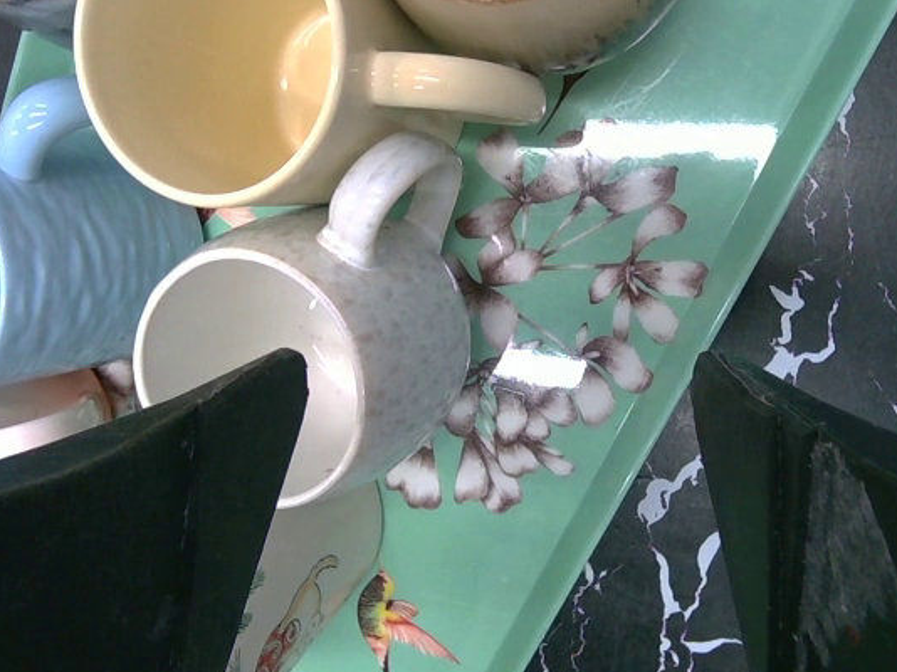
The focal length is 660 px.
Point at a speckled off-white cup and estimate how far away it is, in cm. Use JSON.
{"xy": [348, 288], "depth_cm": 18.4}
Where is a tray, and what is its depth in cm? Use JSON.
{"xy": [679, 147], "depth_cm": 23.8}
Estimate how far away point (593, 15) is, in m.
0.169
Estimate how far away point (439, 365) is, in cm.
21.2
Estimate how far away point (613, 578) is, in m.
0.272
